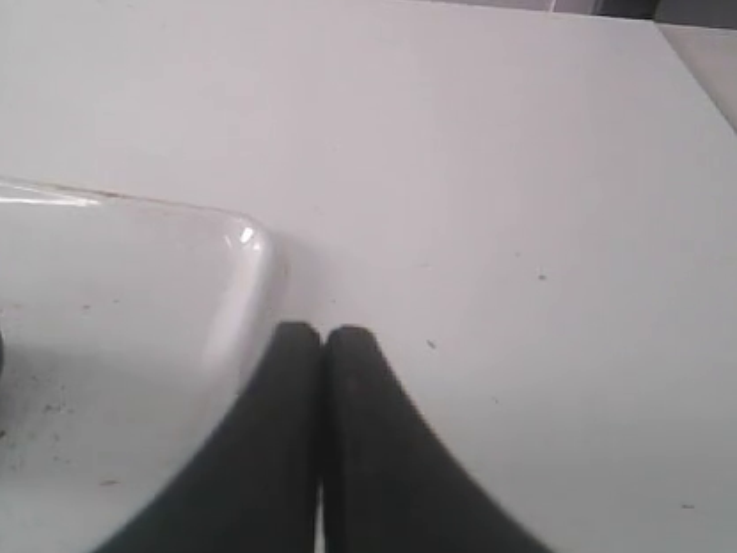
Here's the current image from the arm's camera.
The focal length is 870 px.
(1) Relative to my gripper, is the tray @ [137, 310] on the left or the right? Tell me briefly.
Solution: The tray @ [137, 310]? left.
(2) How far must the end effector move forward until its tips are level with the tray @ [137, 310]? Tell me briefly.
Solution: About 23.2 cm, forward only.
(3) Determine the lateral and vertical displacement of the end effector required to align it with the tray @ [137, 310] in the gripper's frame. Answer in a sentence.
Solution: You'd move 7.7 cm left and 12.3 cm down.
